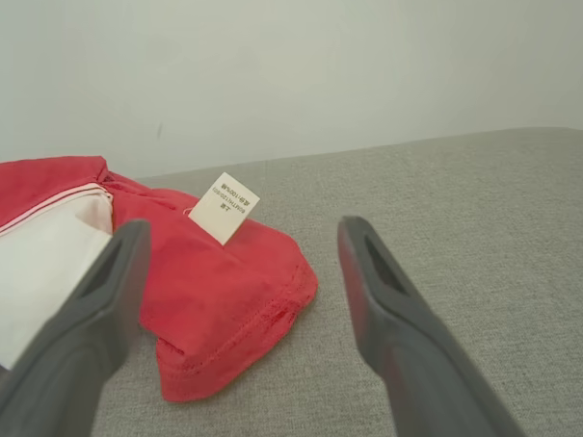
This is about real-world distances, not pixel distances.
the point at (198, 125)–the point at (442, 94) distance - 0.313 meters
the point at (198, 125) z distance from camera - 0.612 meters
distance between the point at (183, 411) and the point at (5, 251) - 0.115 meters
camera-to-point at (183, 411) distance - 0.214 meters
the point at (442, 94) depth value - 0.609 meters
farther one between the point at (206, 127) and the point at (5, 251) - The point at (206, 127)
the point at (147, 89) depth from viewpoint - 0.585 meters
